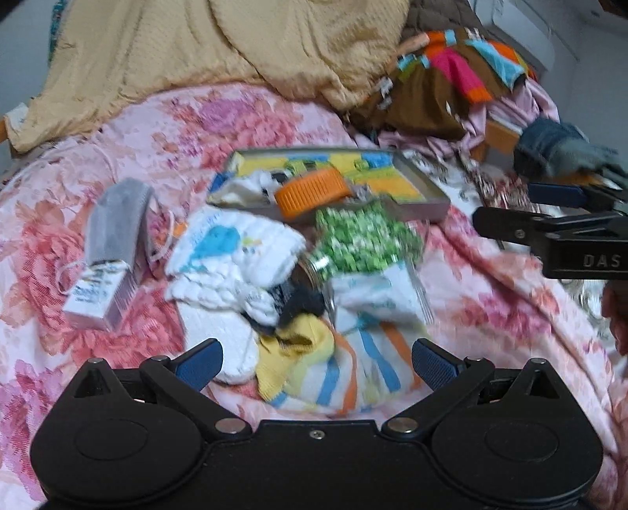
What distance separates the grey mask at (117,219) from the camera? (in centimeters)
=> around 23.8 centimeters
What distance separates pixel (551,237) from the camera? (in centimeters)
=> around 10.7 centimeters
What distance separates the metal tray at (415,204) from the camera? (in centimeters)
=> around 40.5 centimeters
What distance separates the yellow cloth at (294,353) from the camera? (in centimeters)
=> around 21.4 centimeters
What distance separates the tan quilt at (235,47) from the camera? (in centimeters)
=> around 64.4 centimeters
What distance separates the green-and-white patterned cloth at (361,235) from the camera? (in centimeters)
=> around 33.8 centimeters
